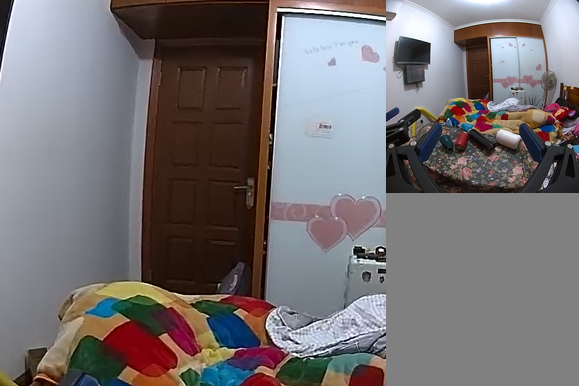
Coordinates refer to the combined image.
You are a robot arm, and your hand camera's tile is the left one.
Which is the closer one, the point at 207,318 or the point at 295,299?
the point at 207,318

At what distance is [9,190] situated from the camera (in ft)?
5.843

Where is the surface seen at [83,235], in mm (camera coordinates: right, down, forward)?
(-666, 237, 2517)

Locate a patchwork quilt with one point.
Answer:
(278,381)

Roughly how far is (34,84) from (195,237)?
1.692m

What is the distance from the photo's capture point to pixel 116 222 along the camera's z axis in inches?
117.52

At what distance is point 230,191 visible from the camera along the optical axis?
3.067 metres

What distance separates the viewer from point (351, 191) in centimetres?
228.1

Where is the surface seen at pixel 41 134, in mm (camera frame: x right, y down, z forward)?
(-758, -301, 2017)

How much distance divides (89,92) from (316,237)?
1.596 m

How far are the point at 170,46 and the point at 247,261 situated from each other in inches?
69.05

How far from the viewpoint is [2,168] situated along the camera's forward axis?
1.729 metres

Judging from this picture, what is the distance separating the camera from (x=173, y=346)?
0.992 m

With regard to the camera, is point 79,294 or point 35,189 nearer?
point 79,294

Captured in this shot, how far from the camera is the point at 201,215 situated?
3.125 m

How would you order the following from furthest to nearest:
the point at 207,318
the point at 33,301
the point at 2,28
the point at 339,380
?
the point at 33,301, the point at 2,28, the point at 207,318, the point at 339,380

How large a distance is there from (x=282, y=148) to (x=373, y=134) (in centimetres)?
52.6

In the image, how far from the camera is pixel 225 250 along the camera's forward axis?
121.03 inches
